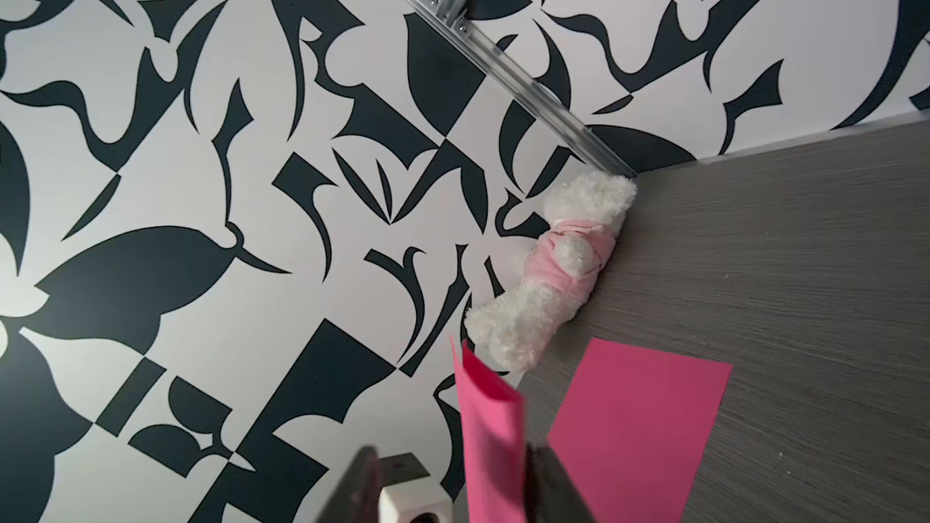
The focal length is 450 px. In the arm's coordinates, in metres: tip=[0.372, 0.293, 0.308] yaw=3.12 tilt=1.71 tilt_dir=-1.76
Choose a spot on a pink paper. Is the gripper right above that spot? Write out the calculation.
Pink paper: pixel (638, 411)
Spot straight below the gripper: (474, 472)
Gap right in the picture ≈ -0.065 m (measured in the arm's xy plane; from this camera angle, the point appears right of the landing spot)
Gap up in the picture ≈ 0.316 m
Picture right, in the arm's axes = (cos(yaw), sin(yaw)) = (cos(3.12), sin(3.12)) = (-1.000, 0.022)
Picture up, in the arm's axes = (-sin(yaw), cos(yaw)) = (-0.022, -1.000)
Move = gap right · picture right + gap up · picture up = -0.065 · (-1.000, 0.022) + 0.316 · (-0.022, -1.000) = (0.058, -0.317) m
Target = tip + move = (0.372, 0.293) + (0.058, -0.317) = (0.430, -0.024) m
Length of the move = √(0.058² + (-0.317)²) = 0.322 m
Lined up (within 0.02 m)? 0.322 ≥ 0.02, so no
